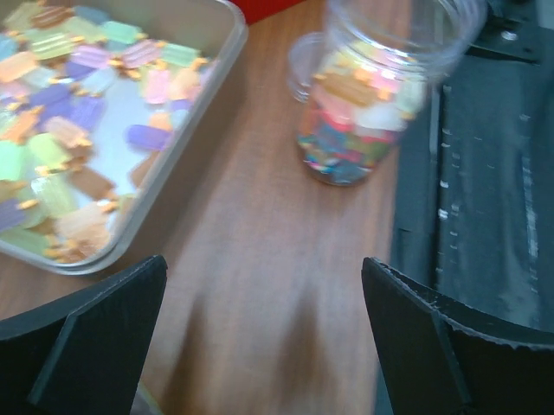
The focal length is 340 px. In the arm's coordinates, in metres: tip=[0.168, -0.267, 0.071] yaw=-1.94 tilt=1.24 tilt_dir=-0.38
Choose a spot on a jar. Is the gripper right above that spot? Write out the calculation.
Jar: pixel (376, 75)
Spot straight below the gripper: (263, 289)
Gap right in the picture ~ 0.051 m
Gap up in the picture ~ 0.086 m
Picture right, in the arm's axes = (cos(yaw), sin(yaw)) = (cos(-1.94), sin(-1.94)) = (-0.361, -0.933)
Picture up, in the arm's axes = (-sin(yaw), cos(yaw)) = (0.933, -0.361)
Move = gap right * picture right + gap up * picture up = 0.051 * (-0.361, -0.933) + 0.086 * (0.933, -0.361) = (0.062, -0.079) m
Goal = tip + move = (0.168, -0.267) + (0.062, -0.079) = (0.230, -0.346) m
Distance to move = sqrt(0.062**2 + (-0.079)**2) = 0.100 m
Lined up (within 0.02 m)? 0.100 >= 0.02, so no
